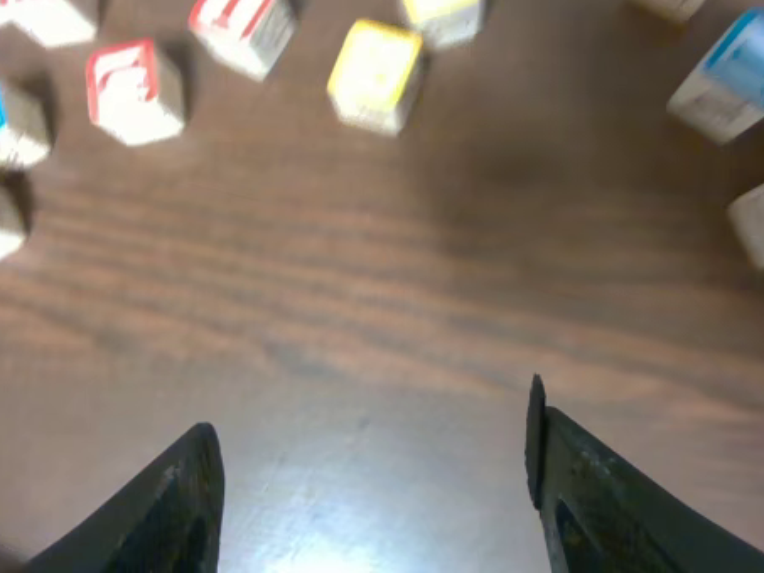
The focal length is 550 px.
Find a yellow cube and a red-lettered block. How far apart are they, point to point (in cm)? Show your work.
Yellow cube: at (375, 81), depth ≈ 21.9 cm
Red-lettered block: at (243, 16), depth ≈ 23.2 cm
Gap across the image ≈ 6.5 cm
Depth gap = 23.2 − 21.9 = 1.3 cm
Straight-line distance = √(gap across the image² + depth gap²) = √(6.5² + 1.3²) = 6.6 cm
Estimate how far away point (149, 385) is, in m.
0.244
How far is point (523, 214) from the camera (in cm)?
23.3
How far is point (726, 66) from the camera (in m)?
0.201
